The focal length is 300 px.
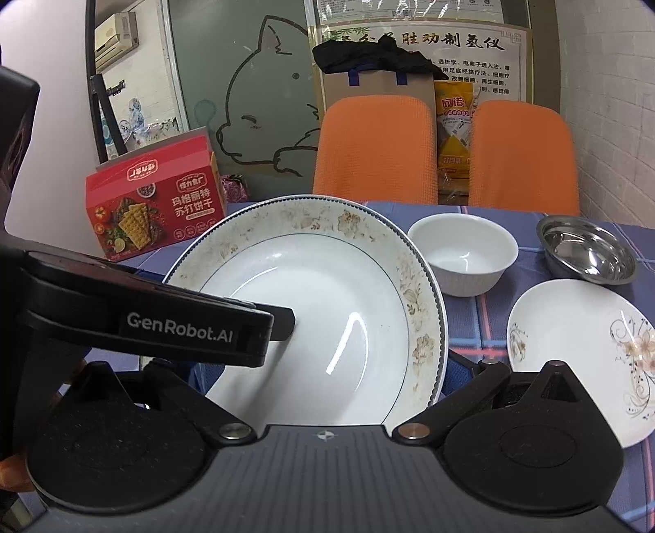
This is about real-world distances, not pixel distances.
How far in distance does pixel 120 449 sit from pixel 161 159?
0.476m

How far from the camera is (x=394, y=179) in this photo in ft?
2.733

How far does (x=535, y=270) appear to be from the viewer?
0.299 m

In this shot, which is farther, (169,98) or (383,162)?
(169,98)

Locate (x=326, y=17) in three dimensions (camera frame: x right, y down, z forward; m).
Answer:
(-0.004, -1.089, 1.004)

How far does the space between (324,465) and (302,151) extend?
155.7cm

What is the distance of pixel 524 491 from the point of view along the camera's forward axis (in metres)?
0.033

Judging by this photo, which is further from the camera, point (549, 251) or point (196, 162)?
point (196, 162)

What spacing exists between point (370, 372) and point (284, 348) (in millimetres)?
46

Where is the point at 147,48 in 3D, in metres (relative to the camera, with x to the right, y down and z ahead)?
(-1.109, -1.362, 1.281)

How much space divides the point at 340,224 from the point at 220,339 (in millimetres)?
97

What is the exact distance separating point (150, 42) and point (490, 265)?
6.868 ft

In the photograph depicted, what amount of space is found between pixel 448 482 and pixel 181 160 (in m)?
0.492

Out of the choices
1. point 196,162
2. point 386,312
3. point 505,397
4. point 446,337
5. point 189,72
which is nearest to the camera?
point 505,397

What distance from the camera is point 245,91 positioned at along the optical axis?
134.2 centimetres

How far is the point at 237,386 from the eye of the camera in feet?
0.474

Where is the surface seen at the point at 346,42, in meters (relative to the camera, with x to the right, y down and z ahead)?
(0.078, -0.902, 0.978)

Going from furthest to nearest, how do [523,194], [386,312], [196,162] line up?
[523,194] → [196,162] → [386,312]

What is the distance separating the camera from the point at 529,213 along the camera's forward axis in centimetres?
41.0

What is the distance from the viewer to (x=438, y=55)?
980mm

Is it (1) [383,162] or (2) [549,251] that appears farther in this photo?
(1) [383,162]

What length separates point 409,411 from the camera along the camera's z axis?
110mm

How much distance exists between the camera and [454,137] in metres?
1.045
